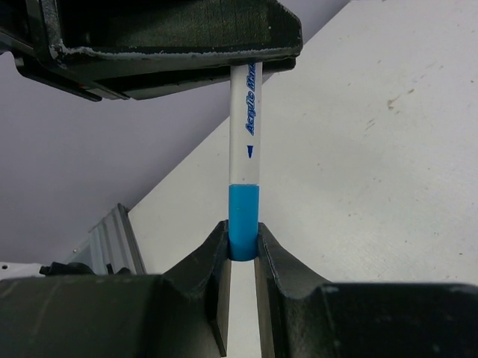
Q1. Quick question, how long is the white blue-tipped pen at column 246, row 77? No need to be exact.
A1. 0.08 m

